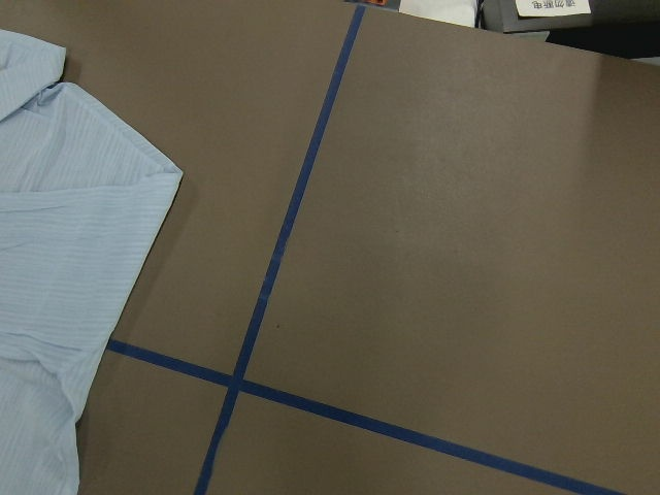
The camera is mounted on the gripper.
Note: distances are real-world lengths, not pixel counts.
Report the point-to-point distance between the point at (323, 338) and the point at (193, 74).
302 millimetres
How far apart are the point at (575, 359) and the point at (539, 222) in real space, point to point?
124 millimetres
I'm trying to tell which is farther from the camera, the point at (124, 381) or the point at (193, 74).
the point at (193, 74)
Which is further off, the point at (323, 338) or the point at (223, 80)?
the point at (223, 80)
What's the as-the-crow-flies distance from the point at (223, 80) to the point at (338, 455)?
376 millimetres
From this vantage point, how far off is the point at (539, 222)?
436 millimetres
How far back from the lens is the point at (575, 359)?
405 millimetres
